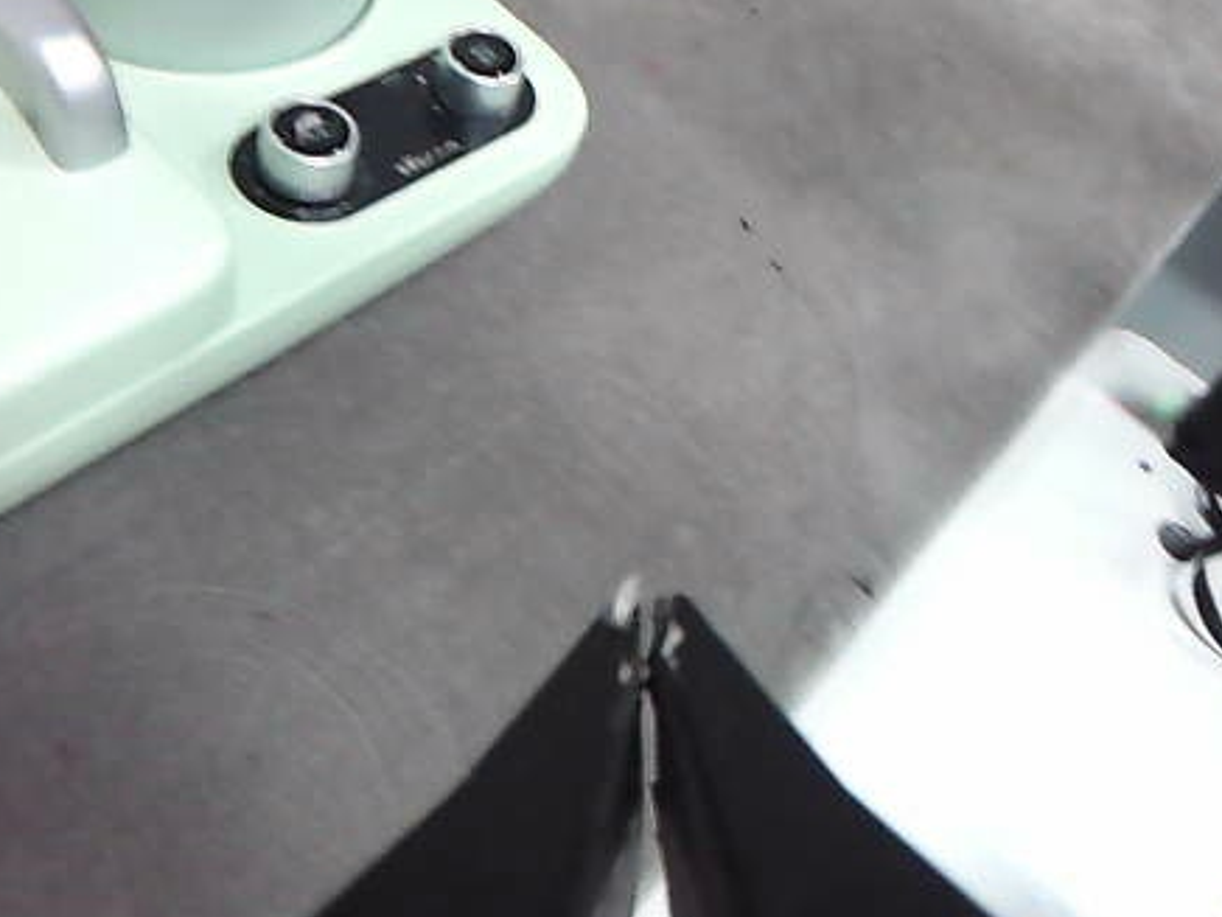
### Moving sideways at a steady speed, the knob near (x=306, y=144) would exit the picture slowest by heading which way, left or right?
Right.

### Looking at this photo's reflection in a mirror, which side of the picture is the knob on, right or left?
Right.

